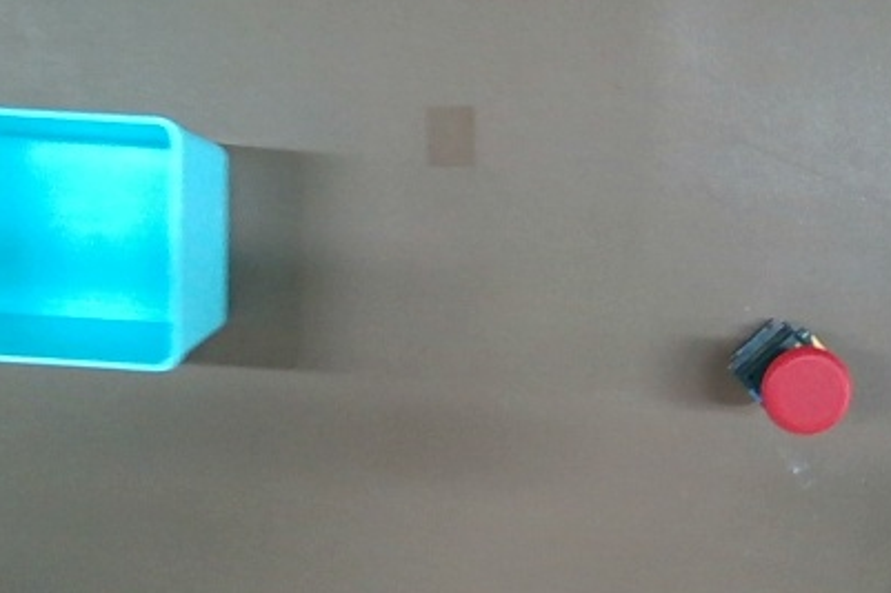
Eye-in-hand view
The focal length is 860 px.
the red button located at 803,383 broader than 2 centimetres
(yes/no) yes
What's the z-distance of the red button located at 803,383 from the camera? 0.379 metres
